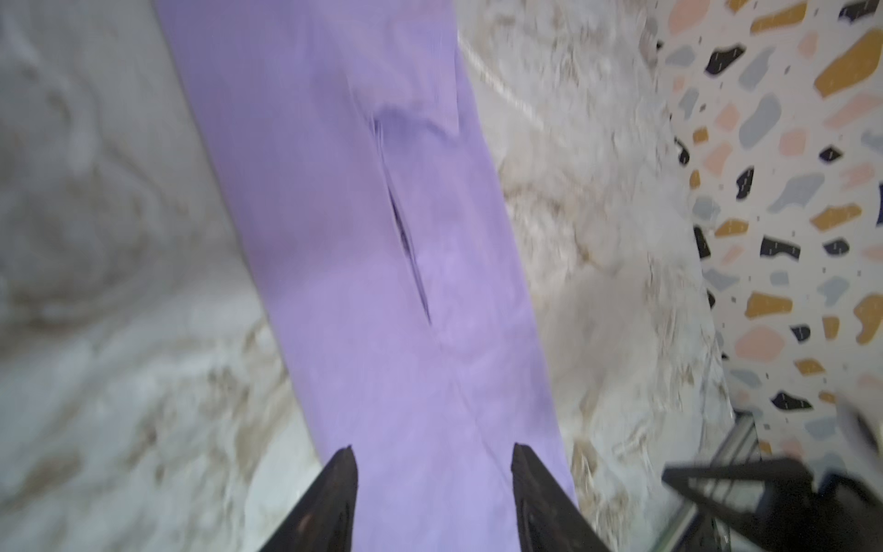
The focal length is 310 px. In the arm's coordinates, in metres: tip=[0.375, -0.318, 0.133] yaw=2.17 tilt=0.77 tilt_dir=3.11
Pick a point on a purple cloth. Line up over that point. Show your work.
Purple cloth: at (329, 93)
Going straight down, the gripper lands at: (339, 397)
Offset right in the picture ≈ -0.014 m
Offset up in the picture ≈ 0.187 m
Picture right, in the arm's axes = (cos(yaw), sin(yaw)) = (cos(2.17), sin(2.17)) = (-0.564, 0.826)
Picture up, in the arm's axes = (-sin(yaw), cos(yaw)) = (-0.826, -0.564)
Move = offset right × picture right + offset up × picture up = -0.014 × (-0.564, 0.826) + 0.187 × (-0.826, -0.564) = (-0.147, -0.117) m
Target = tip + move = (0.375, -0.318) + (-0.147, -0.117) = (0.228, -0.435) m
Length of the move = √((-0.147)² + (-0.117)²) = 0.188 m
Already lined up (within 0.02 m)? 0.188 ≥ 0.02, so no
